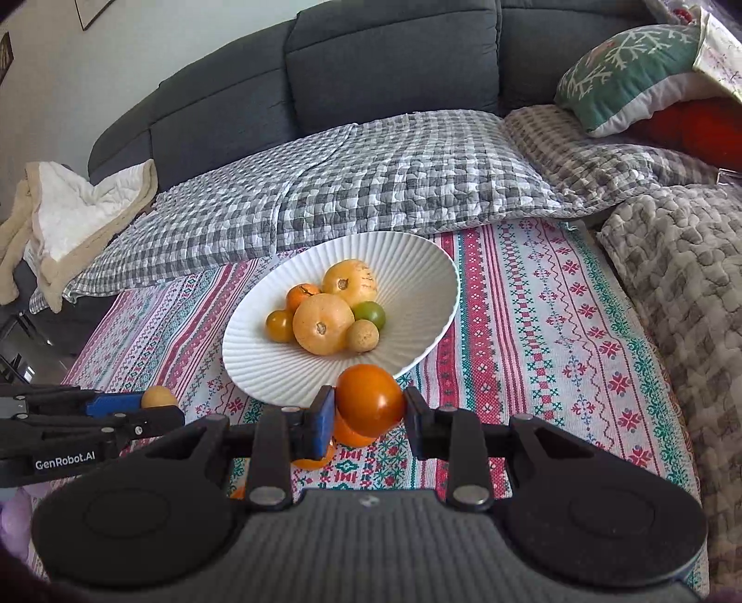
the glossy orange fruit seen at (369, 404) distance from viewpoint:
13.1cm
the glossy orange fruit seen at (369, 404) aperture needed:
2.6cm
